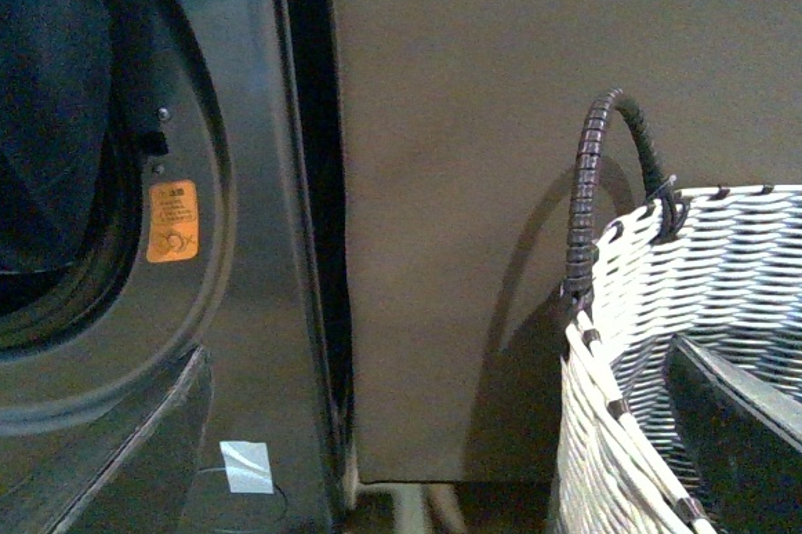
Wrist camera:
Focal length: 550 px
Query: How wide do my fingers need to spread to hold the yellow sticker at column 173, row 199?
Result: 3.3 cm.
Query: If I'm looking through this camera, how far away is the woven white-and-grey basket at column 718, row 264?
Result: 38.5 cm.
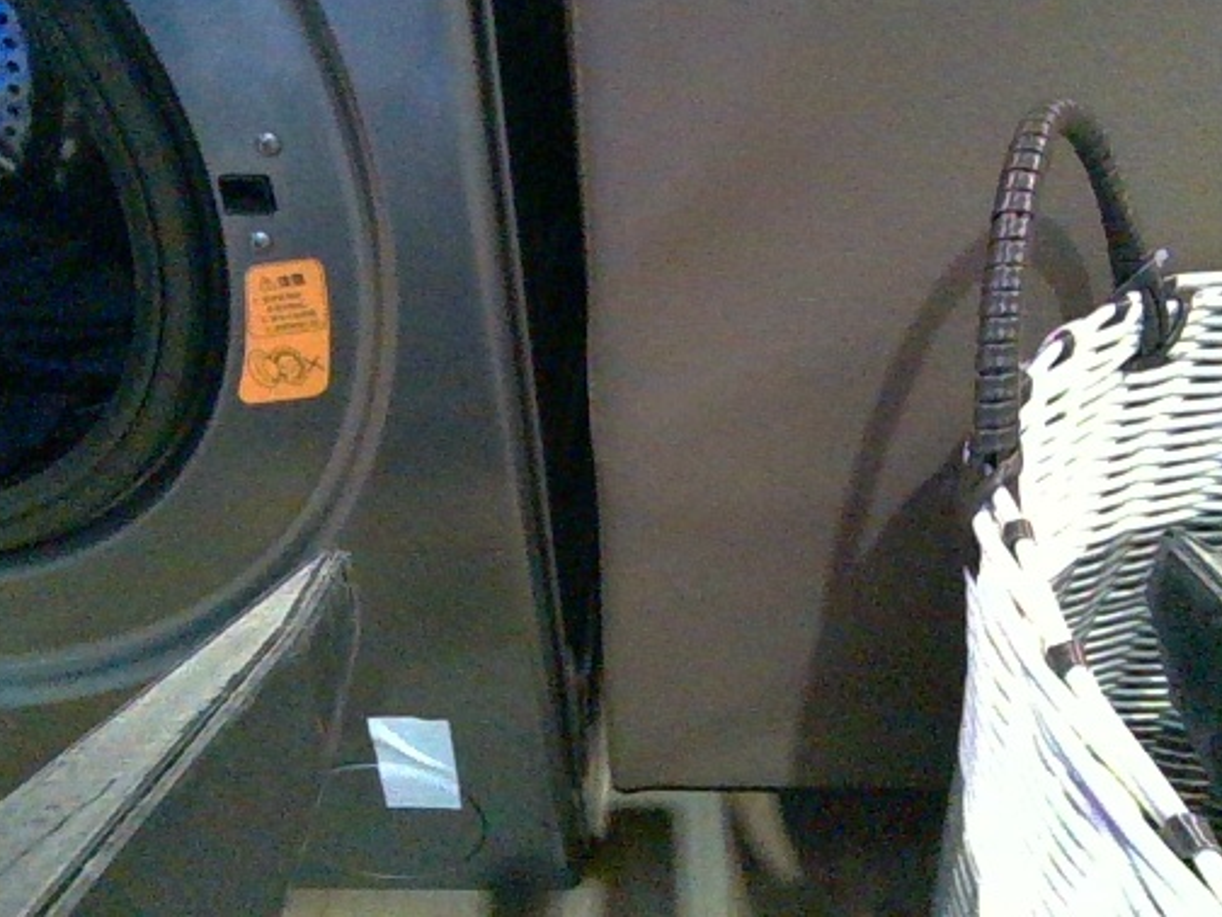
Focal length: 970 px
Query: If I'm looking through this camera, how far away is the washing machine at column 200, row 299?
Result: 36.8 cm.
